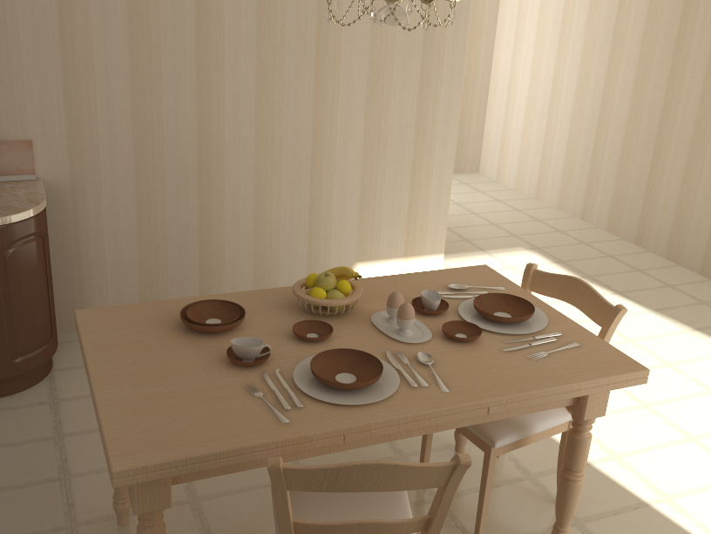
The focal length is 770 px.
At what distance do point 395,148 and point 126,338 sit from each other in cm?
243

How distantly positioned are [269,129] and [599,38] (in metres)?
3.25

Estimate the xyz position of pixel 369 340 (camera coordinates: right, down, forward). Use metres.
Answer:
(0.04, 0.23, 2.40)

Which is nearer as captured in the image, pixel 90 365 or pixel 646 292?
pixel 90 365

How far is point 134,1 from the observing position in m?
3.55

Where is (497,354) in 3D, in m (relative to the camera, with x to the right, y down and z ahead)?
(0.43, 0.27, 2.36)

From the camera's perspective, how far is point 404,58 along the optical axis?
13.8ft

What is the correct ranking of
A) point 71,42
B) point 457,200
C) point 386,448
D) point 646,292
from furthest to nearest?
point 457,200 > point 646,292 > point 71,42 > point 386,448

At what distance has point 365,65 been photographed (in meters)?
4.13

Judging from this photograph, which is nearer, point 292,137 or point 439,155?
point 292,137

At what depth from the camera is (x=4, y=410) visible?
3284mm

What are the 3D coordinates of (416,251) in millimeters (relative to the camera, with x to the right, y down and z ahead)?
(372, -92, 4699)

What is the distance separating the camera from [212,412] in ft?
6.44

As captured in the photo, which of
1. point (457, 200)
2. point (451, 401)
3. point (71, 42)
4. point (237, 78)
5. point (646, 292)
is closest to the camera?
point (451, 401)

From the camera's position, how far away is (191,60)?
375cm

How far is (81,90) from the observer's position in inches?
141

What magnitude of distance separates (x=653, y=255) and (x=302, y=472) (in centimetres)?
464

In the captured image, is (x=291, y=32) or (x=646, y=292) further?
(x=646, y=292)

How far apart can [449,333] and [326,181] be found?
1989 mm

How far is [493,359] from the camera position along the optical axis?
234cm

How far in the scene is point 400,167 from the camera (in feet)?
14.6

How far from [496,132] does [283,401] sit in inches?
230

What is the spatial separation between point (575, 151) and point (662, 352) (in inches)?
103
